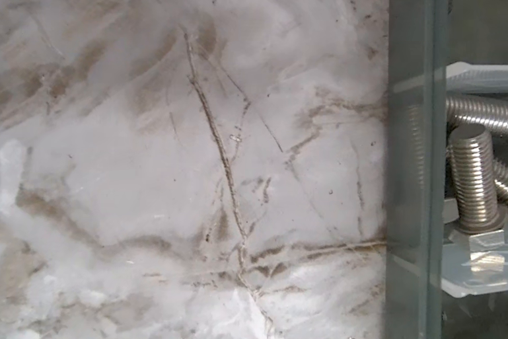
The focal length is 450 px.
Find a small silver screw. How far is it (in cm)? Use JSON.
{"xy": [481, 218], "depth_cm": 19.3}
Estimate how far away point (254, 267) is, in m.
0.210
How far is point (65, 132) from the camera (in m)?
0.196
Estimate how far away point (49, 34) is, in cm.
19.2
